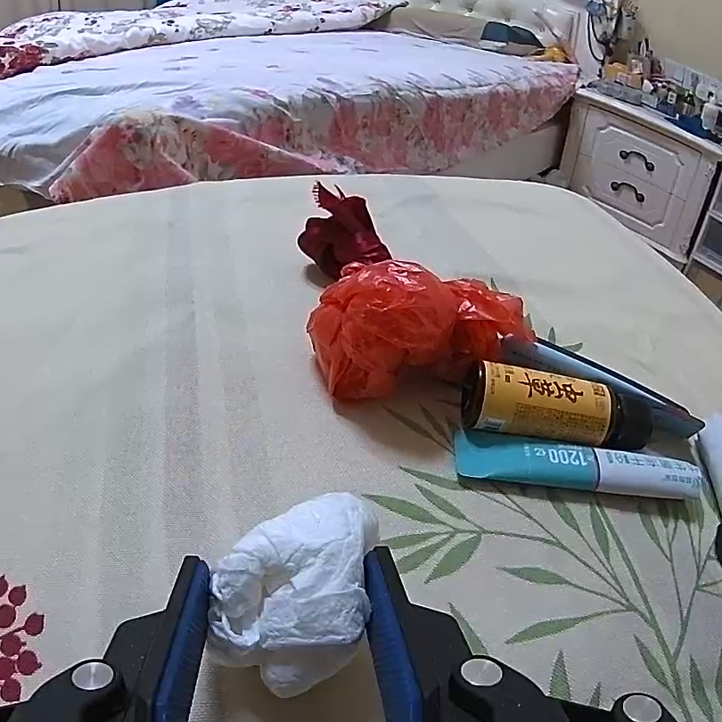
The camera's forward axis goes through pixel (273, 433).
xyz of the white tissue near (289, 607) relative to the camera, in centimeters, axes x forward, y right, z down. (10.2, 0.1, 3.3)
